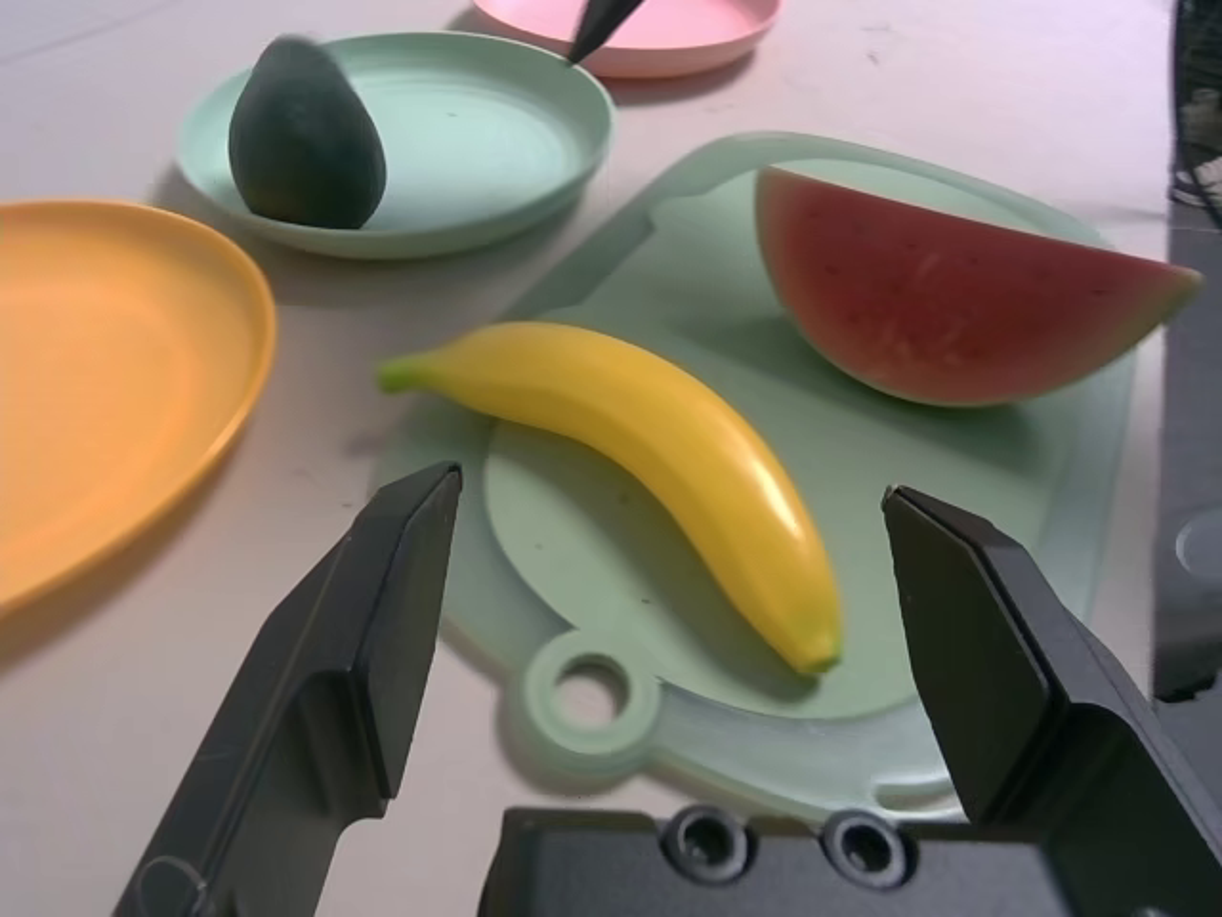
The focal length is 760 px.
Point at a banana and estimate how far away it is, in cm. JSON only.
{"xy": [631, 430], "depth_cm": 21.7}
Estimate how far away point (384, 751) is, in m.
0.087
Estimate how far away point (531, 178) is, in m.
0.358
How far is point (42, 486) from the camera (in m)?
0.232
